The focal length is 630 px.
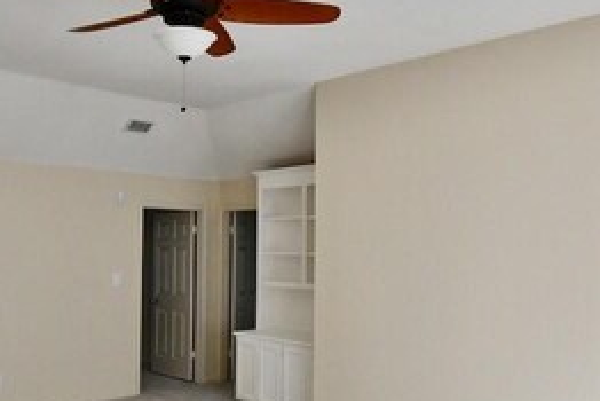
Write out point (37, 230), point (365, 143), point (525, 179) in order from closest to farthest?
1. point (525, 179)
2. point (365, 143)
3. point (37, 230)

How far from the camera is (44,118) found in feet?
18.2

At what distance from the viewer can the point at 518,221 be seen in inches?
160

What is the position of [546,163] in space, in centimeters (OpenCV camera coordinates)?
(152, -23, 397)

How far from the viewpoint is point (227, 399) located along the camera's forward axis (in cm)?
656

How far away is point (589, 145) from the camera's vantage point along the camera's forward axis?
3807 mm

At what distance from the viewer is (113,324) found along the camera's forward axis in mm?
6560

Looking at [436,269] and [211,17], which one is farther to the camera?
[436,269]

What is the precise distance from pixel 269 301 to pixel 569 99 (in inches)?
151

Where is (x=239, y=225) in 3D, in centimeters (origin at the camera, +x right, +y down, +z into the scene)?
(-76, 31, 768)

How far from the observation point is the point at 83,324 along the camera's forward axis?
6316 mm

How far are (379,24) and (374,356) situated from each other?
7.94 feet

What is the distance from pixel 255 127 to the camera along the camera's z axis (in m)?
6.39

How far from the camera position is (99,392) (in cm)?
641

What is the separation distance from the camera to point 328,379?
5.05m

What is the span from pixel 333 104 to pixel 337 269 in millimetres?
1345

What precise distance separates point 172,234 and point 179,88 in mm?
2767

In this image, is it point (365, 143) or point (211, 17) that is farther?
point (365, 143)

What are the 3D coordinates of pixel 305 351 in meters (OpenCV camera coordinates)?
(0.04, 1.40, 5.80)

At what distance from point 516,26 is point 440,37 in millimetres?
473

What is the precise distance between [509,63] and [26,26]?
3121mm

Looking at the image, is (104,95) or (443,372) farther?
(104,95)

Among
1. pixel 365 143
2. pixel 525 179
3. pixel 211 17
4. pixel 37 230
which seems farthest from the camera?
pixel 37 230
